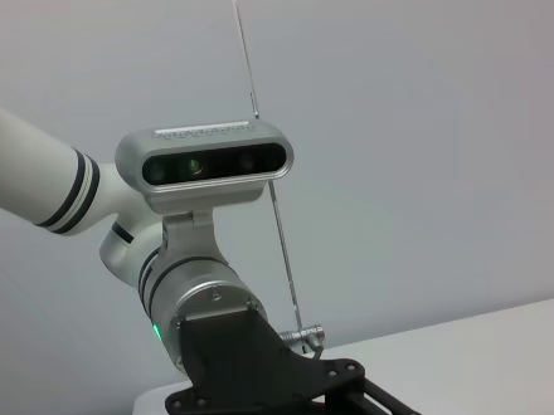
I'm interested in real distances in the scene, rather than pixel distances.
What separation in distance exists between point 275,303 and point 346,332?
0.093 meters

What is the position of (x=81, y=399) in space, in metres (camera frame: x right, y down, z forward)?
(-0.229, 0.225, 0.877)

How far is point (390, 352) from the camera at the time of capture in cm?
85.3

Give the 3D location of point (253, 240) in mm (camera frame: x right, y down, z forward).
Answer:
(-27, 39, 889)

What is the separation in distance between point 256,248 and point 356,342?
0.164 m

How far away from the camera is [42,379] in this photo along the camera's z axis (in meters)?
0.871

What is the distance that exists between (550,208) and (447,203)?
11.9 centimetres

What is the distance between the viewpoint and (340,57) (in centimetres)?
87.1

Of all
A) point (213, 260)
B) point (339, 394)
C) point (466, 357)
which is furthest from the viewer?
point (466, 357)

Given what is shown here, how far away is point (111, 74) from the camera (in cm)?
85.3

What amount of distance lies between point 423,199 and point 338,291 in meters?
0.146

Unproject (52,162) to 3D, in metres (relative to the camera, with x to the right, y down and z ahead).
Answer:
(-0.154, -0.031, 0.518)

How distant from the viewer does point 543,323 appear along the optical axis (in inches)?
33.74

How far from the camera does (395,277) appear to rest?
90.4 centimetres

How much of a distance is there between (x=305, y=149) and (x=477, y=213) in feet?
0.705

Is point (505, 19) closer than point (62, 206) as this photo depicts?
No

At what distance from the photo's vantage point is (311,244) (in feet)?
2.928

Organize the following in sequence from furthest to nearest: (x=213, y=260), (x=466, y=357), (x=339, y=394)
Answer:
(x=466, y=357) > (x=213, y=260) > (x=339, y=394)

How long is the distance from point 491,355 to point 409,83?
0.313 meters

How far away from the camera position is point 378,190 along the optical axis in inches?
35.10

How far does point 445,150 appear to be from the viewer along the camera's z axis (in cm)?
89.2

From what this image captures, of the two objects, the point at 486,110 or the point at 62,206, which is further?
the point at 486,110

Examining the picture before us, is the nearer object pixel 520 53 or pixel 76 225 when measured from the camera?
pixel 76 225
